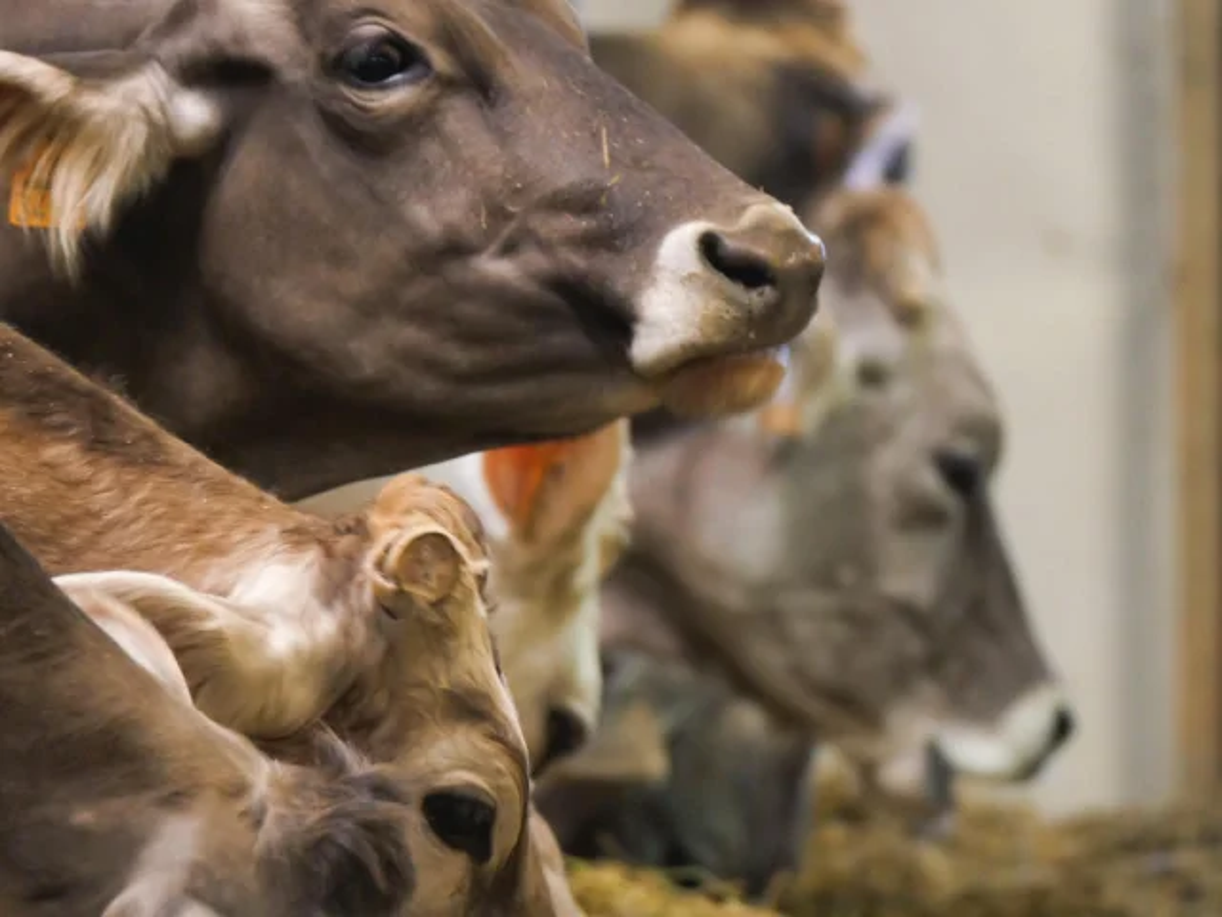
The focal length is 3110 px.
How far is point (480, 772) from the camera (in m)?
1.704
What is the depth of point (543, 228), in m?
2.206
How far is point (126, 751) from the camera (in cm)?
163.6
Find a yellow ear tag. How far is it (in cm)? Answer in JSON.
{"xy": [33, 201], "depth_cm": 218.9}
